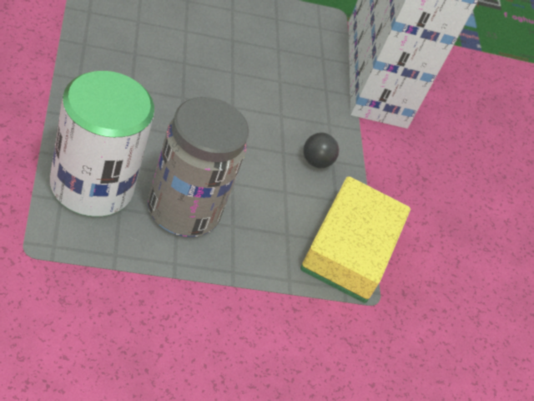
Out of the point at (469, 2) and the can at (100, 142), which one is the farther away?
A. the can at (100, 142) B. the point at (469, 2)

B.

Depth to the ball at (320, 150), please.
A. 23.3 centimetres B. 46.2 centimetres C. 181.4 centimetres D. 91.5 centimetres

D.

Say the depth of the sponge at (356, 240).
A. 185.7 centimetres B. 84.6 centimetres C. 38.6 centimetres D. 17.6 centimetres

B.

What is the distance between the camera and the jar at (198, 166)?
A. 111.2 centimetres B. 161.2 centimetres C. 76.7 centimetres

C.

Let me know the depth of the point at (399, 92).
A. 192.3 centimetres B. 97.7 centimetres C. 49.6 centimetres

B.

distance camera the point at (108, 168)
A. 77.7 centimetres B. 49.7 centimetres

A.

Between the can at (100, 142) and the sponge at (356, 240), what's the distance?
A. 11.4 centimetres B. 24.5 centimetres

B.

